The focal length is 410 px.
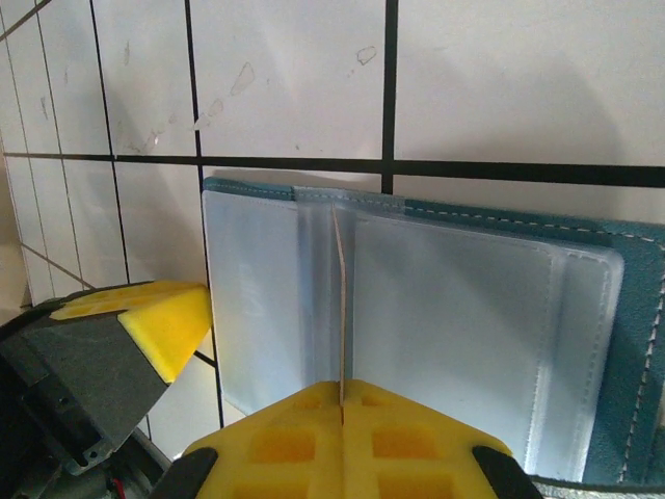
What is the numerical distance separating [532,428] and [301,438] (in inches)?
2.25

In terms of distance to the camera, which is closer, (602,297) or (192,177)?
(602,297)

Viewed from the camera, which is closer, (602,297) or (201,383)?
(602,297)

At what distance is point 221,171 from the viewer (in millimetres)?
169

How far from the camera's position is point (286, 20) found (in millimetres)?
129

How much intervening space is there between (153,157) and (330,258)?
5.11 inches

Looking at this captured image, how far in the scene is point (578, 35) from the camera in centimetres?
7.9

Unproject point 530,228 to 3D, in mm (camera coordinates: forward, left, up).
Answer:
(89, -43, 6)

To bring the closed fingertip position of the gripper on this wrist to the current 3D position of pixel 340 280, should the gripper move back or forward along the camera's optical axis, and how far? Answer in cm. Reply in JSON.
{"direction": "forward", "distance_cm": 3.5}

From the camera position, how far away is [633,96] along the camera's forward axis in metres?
0.07

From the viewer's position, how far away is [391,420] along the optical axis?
71 mm

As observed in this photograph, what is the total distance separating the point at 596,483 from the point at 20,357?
0.19 metres

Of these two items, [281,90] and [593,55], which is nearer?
[593,55]

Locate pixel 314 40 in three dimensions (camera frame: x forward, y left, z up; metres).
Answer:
(0.123, 0.005, 0.064)

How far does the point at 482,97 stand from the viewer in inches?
3.66

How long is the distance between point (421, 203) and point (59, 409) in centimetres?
16.0

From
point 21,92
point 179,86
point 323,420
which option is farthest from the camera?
point 21,92

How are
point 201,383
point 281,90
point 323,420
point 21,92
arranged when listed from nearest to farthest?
point 323,420, point 281,90, point 201,383, point 21,92

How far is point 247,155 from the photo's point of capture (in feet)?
0.51

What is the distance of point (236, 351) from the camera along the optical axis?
0.17m

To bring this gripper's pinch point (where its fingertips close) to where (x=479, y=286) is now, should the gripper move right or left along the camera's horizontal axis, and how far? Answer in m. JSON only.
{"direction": "right", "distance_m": 0.033}

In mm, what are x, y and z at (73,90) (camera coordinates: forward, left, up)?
(267, 170, 107)

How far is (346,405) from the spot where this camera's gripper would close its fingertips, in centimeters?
1.7

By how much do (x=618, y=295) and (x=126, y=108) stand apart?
23.4 cm

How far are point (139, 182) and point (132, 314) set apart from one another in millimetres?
97

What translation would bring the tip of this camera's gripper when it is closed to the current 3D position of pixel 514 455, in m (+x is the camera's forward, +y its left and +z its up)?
(0.005, -0.042, -0.014)

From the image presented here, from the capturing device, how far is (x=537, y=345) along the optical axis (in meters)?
0.09
